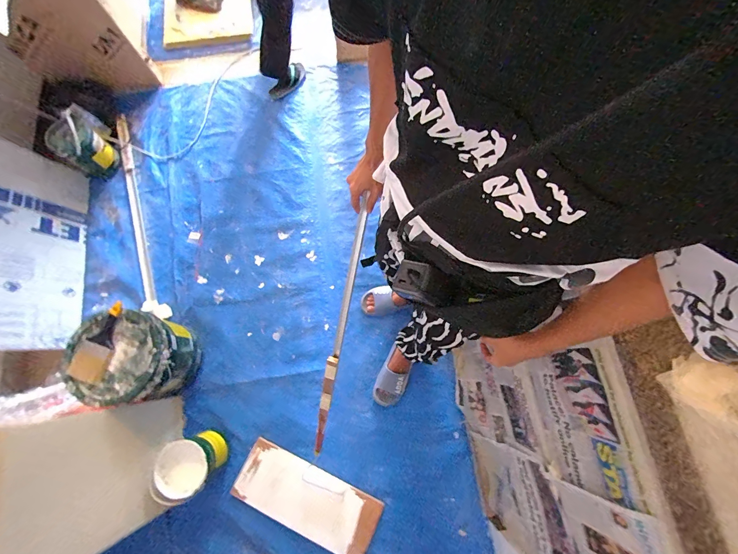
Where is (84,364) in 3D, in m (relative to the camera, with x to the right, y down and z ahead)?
(-0.904, 0.278, 1.002)

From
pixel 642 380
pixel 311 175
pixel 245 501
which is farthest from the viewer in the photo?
pixel 311 175

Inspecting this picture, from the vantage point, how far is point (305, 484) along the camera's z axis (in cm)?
123.0

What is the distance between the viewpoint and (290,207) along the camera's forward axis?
5.080 ft

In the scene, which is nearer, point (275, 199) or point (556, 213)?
point (556, 213)

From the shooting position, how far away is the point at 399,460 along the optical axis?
1.27 m

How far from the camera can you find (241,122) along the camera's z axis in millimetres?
1718

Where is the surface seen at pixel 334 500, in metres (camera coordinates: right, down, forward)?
(-0.134, 0.868, 1.228)

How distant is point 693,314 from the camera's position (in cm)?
26.8

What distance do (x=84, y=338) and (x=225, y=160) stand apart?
1005 mm

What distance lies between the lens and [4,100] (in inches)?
54.94

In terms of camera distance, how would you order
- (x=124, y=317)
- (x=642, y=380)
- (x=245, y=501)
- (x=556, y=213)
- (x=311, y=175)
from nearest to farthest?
(x=556, y=213) < (x=642, y=380) < (x=124, y=317) < (x=245, y=501) < (x=311, y=175)

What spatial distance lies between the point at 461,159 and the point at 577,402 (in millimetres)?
570

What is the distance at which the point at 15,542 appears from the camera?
77.5cm

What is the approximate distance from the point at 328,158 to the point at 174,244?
2.789ft

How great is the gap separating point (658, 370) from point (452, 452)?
1003 millimetres

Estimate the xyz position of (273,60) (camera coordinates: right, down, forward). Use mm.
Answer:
(-521, -1176, 1719)

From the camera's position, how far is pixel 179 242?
1.49 metres

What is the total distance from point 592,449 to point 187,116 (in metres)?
2.15

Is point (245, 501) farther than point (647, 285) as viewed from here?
Yes

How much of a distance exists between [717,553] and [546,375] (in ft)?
1.05

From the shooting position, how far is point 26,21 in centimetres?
136.1

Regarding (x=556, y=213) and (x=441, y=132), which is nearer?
(x=556, y=213)
